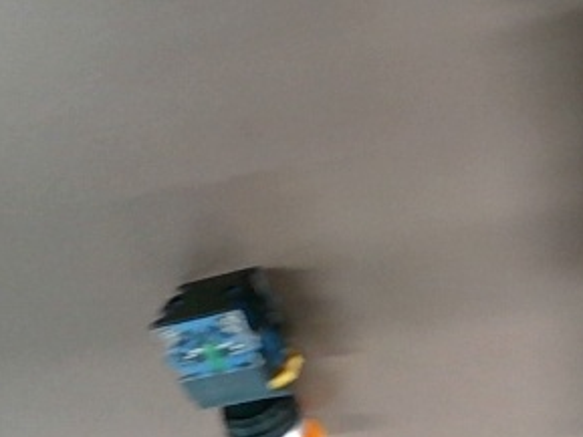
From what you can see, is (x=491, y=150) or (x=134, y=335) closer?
(x=491, y=150)

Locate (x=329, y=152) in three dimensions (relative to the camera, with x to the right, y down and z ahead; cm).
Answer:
(1.3, -2.1, 25.7)

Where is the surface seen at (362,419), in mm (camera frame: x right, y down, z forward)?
(29, 82, 313)

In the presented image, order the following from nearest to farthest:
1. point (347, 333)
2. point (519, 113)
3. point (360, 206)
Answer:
point (519, 113) → point (360, 206) → point (347, 333)

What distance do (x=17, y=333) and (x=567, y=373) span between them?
21.8cm

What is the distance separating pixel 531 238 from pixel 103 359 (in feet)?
0.58

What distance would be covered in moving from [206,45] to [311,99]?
0.04 m

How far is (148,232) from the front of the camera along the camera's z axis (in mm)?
288

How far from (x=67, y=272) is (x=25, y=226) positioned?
2.3 cm

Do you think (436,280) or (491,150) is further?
(436,280)

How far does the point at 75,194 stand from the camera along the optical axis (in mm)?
285

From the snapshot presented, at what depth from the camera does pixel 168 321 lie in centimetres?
27.2

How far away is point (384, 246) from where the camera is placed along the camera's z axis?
0.889 feet

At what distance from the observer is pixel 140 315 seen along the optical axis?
0.31 meters

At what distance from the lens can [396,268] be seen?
274 millimetres

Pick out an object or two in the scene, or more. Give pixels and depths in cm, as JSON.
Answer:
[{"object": "orange-capped button", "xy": [235, 369], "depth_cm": 27.3}]

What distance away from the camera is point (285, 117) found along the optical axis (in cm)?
25.5

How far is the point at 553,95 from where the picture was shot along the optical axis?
9.17 inches
